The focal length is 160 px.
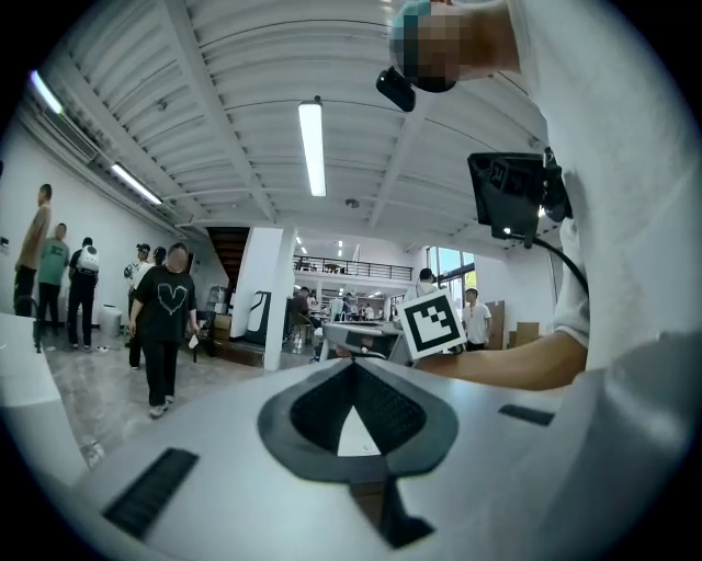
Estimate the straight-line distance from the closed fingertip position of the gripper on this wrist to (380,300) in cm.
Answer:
374.0

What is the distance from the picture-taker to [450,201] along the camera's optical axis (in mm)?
1922

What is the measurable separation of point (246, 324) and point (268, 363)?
0.879m

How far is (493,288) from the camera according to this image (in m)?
3.299

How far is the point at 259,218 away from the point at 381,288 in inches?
113.98

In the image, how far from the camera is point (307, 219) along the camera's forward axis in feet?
9.279

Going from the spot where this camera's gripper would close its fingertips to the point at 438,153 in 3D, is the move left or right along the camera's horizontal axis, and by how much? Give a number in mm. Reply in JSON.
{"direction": "right", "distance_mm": 864}

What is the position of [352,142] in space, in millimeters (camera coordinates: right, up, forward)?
(5, 1418, 1408)

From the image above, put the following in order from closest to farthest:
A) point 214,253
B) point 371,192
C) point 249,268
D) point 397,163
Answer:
point 397,163, point 371,192, point 249,268, point 214,253

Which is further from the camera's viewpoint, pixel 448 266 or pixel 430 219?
pixel 448 266

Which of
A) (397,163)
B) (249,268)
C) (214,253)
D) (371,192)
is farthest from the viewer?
(214,253)

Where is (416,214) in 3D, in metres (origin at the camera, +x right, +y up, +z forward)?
(0.992, 1.033, 2.363)

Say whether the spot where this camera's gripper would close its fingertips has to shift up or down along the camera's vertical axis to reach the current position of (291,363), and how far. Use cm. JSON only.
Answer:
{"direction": "down", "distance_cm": 130.0}

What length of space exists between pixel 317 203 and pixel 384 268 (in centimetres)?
205.2

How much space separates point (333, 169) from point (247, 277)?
2302 millimetres

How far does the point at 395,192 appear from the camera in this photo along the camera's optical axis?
2014 mm

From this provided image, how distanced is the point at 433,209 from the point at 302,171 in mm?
1914

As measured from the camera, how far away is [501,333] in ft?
9.871

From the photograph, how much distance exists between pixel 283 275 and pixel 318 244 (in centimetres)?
140.4

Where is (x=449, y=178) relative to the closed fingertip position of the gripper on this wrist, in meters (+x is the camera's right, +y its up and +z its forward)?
(1.116, 1.248, 1.464)

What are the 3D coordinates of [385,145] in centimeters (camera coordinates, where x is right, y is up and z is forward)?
(33.5, 136.5, 136.9)

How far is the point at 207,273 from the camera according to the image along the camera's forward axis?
3.387 meters

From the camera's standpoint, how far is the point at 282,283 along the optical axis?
262.5cm

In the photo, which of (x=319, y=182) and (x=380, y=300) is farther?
(x=380, y=300)

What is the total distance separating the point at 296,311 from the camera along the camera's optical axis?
301.7 cm

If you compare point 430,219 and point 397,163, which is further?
point 430,219

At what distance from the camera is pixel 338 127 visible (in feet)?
4.100
